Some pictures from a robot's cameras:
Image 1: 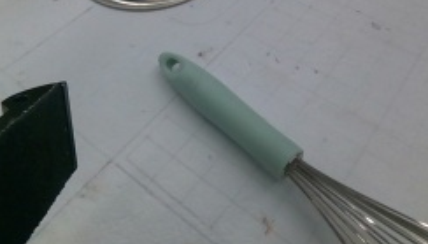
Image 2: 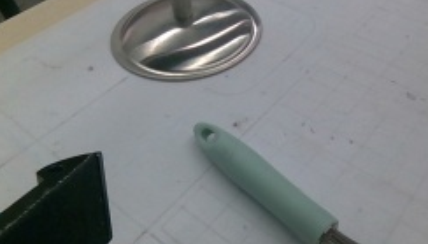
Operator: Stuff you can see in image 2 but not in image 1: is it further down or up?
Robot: up
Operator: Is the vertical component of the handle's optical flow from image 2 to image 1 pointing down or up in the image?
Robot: up
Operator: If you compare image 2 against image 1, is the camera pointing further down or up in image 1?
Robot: down
